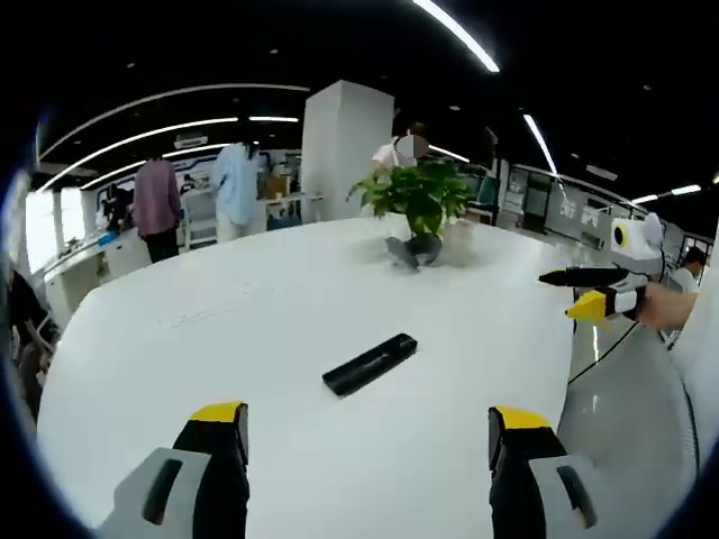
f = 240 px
i need the depth for the white bench at [169, 337]
a) 0.685 m b) 0.318 m
Answer:
b
The point at [351, 119] is how far from the camera?
a) 14.288 m b) 4.201 m c) 7.747 m d) 2.278 m
Answer:
d
which one closer to camera, the point at [534, 147] or the black remote control at [370, 363]?
a) the point at [534, 147] b) the black remote control at [370, 363]
Answer:
b
How far back from the lens is the point at [236, 218]?
a) 2.299 m b) 1.464 m c) 0.932 m d) 3.611 m
Answer:
b
the point at [210, 201] or the point at [536, 307] nearer to camera
a) the point at [536, 307] b) the point at [210, 201]
Answer:
a
what's the real distance the black remote control at [370, 363] to the white bench at [169, 337]
a) 0.377 m b) 0.189 m c) 0.752 m
Answer:
a
What depth would a depth sensor at the camera report for the point at [284, 463]?
a) 0.040 m b) 0.019 m c) 0.181 m d) 0.085 m
Answer:
c
What distance is the point at [308, 476] from the camera at?
a) 0.079 m b) 0.172 m
Answer:
b
